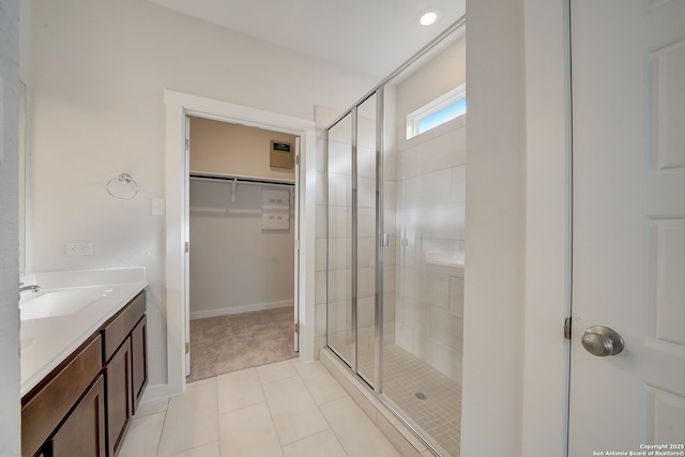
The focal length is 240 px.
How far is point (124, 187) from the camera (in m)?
1.65
